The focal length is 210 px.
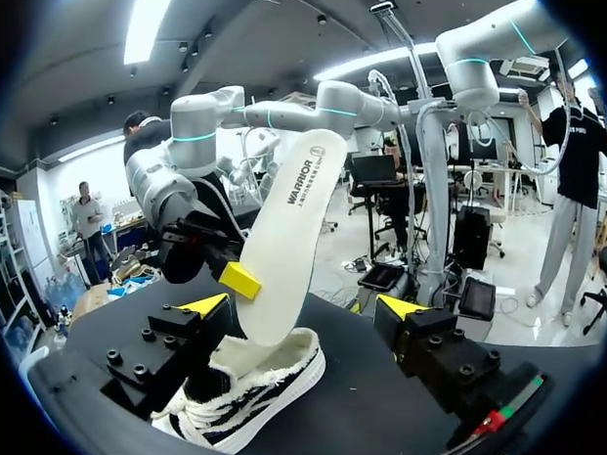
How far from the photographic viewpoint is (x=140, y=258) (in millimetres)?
976

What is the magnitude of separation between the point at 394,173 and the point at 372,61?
7.449 feet

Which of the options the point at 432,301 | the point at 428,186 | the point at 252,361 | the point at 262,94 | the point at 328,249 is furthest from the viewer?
the point at 262,94

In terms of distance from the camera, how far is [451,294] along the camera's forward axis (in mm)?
815

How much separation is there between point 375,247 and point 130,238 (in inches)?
159.13

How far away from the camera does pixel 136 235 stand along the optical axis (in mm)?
2925

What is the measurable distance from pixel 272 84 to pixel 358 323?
4.897 m

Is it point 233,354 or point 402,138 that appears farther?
point 402,138

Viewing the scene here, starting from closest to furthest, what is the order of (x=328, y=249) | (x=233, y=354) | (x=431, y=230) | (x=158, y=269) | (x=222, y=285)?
(x=233, y=354)
(x=222, y=285)
(x=431, y=230)
(x=158, y=269)
(x=328, y=249)

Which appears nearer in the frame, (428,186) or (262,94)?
(428,186)

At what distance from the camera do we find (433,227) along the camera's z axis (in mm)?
819

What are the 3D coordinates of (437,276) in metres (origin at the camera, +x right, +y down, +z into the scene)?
(0.697, 0.257, 0.895)

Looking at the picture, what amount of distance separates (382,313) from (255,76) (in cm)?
463.5

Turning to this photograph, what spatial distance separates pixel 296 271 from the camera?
19.1cm

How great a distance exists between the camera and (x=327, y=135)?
0.223 metres

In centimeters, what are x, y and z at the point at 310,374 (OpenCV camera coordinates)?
(0.8, 17.2, 19.8)

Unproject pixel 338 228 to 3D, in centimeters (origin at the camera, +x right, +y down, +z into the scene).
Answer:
(51.9, 1.4, 302.8)

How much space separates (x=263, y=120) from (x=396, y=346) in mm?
608

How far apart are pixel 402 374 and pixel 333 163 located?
0.886 ft

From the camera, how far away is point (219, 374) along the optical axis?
12.4cm

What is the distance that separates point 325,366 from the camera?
224 mm

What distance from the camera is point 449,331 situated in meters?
0.058

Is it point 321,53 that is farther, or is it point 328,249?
point 321,53
